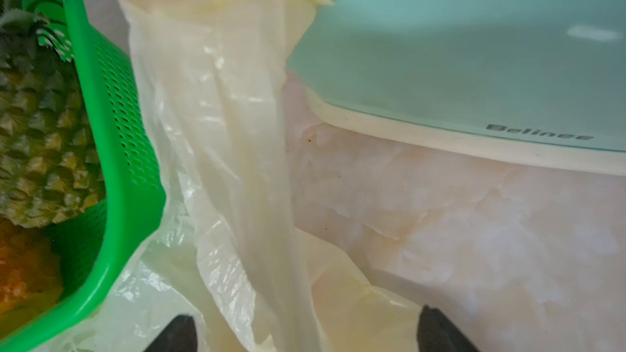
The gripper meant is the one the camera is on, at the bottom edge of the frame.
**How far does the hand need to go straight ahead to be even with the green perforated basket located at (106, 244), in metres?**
0.085 m

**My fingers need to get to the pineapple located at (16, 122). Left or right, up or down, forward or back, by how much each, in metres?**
left: 0.205 m, then up: 0.000 m, then forward: 0.146 m

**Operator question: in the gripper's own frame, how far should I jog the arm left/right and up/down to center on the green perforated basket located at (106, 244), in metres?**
left: 0.120 m, then down: 0.048 m

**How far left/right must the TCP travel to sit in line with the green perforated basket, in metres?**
left: 0.120 m

